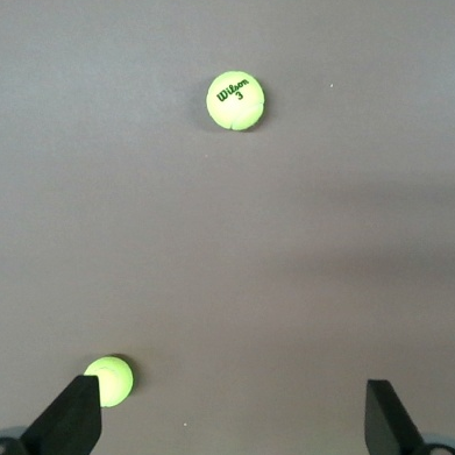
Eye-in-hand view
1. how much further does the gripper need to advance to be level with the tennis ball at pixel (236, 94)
14.4 inches.
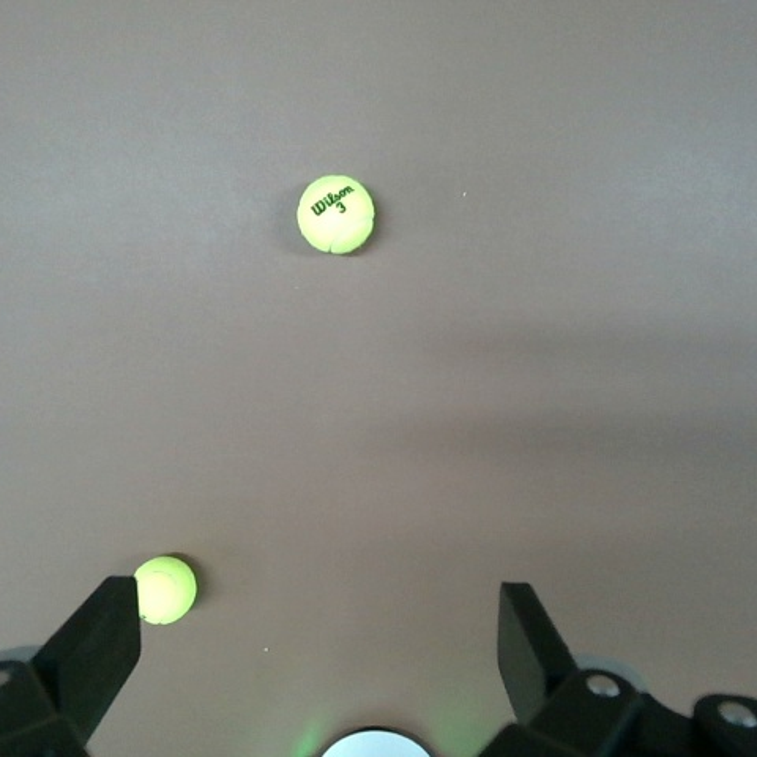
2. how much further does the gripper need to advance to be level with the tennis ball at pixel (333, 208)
14.8 inches.
